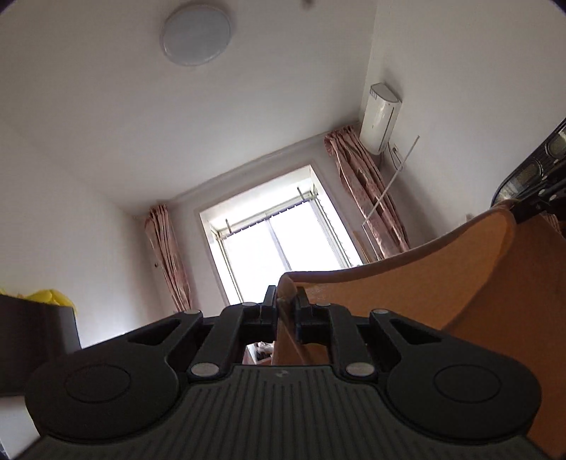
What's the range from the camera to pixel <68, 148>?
Around 1.66 m.
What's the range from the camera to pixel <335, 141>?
Around 2.94 m.
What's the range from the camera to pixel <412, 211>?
Around 2.64 m.
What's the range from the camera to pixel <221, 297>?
Around 2.67 m.
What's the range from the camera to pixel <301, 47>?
Around 1.89 m.
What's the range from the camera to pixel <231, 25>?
Around 1.50 m.
